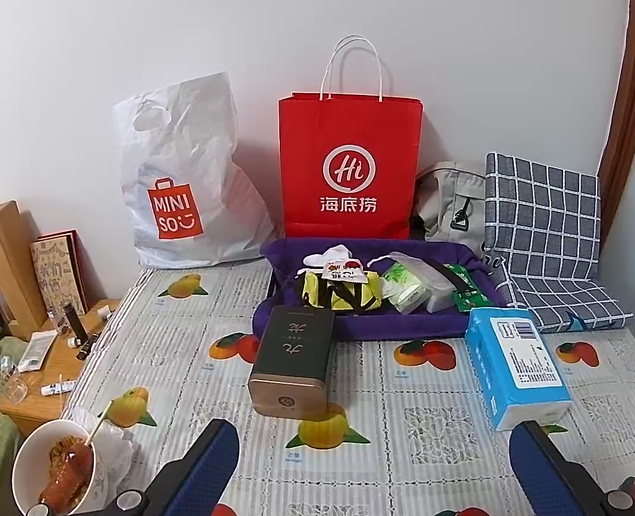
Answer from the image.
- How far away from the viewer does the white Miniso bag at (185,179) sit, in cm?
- It's about 51.3 cm away.
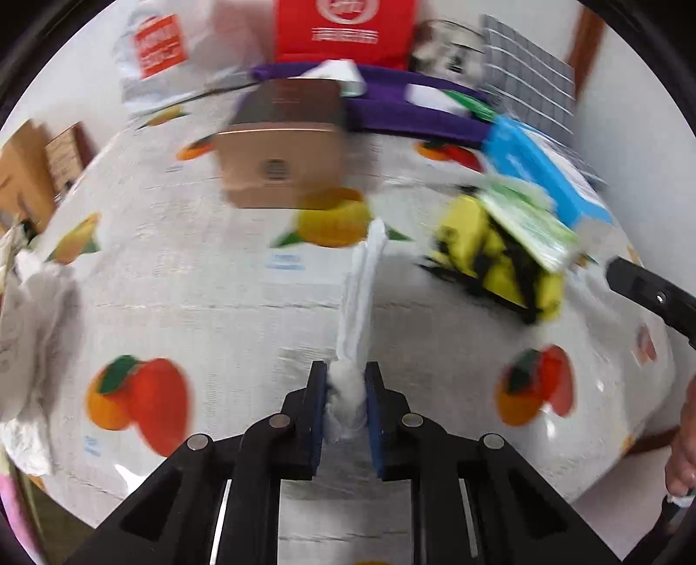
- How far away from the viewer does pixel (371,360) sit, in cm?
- It's about 13.2 cm away.
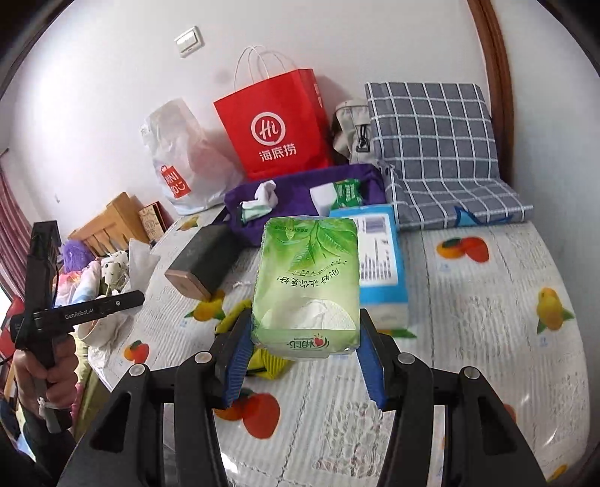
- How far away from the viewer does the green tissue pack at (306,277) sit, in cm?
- It's about 11.4 cm away.
